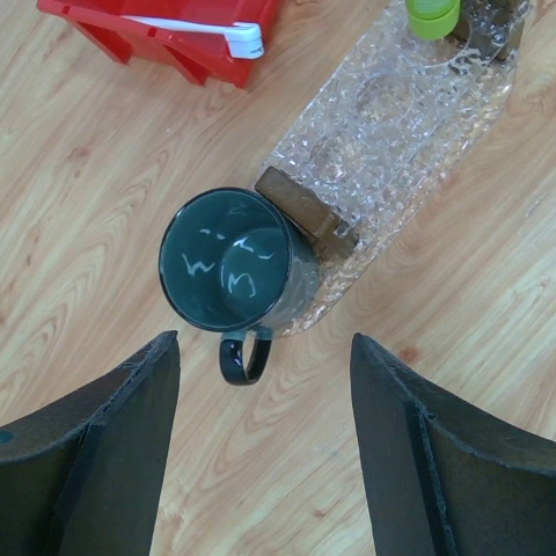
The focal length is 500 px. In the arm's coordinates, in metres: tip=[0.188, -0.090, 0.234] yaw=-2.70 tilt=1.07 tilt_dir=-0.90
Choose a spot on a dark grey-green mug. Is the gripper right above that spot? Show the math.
Dark grey-green mug: pixel (236, 263)
Going straight down, the gripper lands at: (383, 347)
Error right in the image: about -0.110 m
Error up in the image: about 0.064 m
Image right, in the arm's axes = (cos(yaw), sin(yaw)) = (cos(-2.70), sin(-2.70)) = (-0.904, -0.427)
Image up, in the arm's axes = (-sin(yaw), cos(yaw)) = (0.427, -0.904)
Move = error right * image right + error up * image up = -0.110 * (-0.904, -0.427) + 0.064 * (0.427, -0.904) = (0.127, -0.011) m
Goal = tip + move = (0.188, -0.090) + (0.127, -0.011) = (0.315, -0.101) m
Distance to move = sqrt(0.127^2 + (-0.011)^2) = 0.127 m
Lined up (within 0.02 m)? 0.127 >= 0.02, so no
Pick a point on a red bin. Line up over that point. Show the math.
Red bin: pixel (189, 51)
Going straight down, the gripper lands at: (383, 347)
Error right in the image: about -0.126 m
Error up in the image: about 0.215 m
Image right, in the arm's axes = (cos(yaw), sin(yaw)) = (cos(-2.70), sin(-2.70)) = (-0.904, -0.427)
Image up, in the arm's axes = (-sin(yaw), cos(yaw)) = (0.427, -0.904)
Move = error right * image right + error up * image up = -0.126 * (-0.904, -0.427) + 0.215 * (0.427, -0.904) = (0.206, -0.141) m
Goal = tip + move = (0.188, -0.090) + (0.206, -0.141) = (0.394, -0.231) m
Distance to move = sqrt(0.206^2 + (-0.141)^2) = 0.250 m
Lined up already (within 0.02 m)? 0.250 >= 0.02, so no
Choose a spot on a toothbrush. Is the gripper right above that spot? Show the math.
Toothbrush: pixel (243, 35)
Going straight down, the gripper lands at: (383, 347)
Error right in the image: about -0.086 m
Error up in the image: about 0.222 m
Image right, in the arm's axes = (cos(yaw), sin(yaw)) = (cos(-2.70), sin(-2.70)) = (-0.904, -0.427)
Image up, in the arm's axes = (-sin(yaw), cos(yaw)) = (0.427, -0.904)
Move = error right * image right + error up * image up = -0.086 * (-0.904, -0.427) + 0.222 * (0.427, -0.904) = (0.173, -0.164) m
Goal = tip + move = (0.188, -0.090) + (0.173, -0.164) = (0.361, -0.254) m
Distance to move = sqrt(0.173^2 + (-0.164)^2) = 0.238 m
Lined up (within 0.02 m)? 0.238 >= 0.02, so no
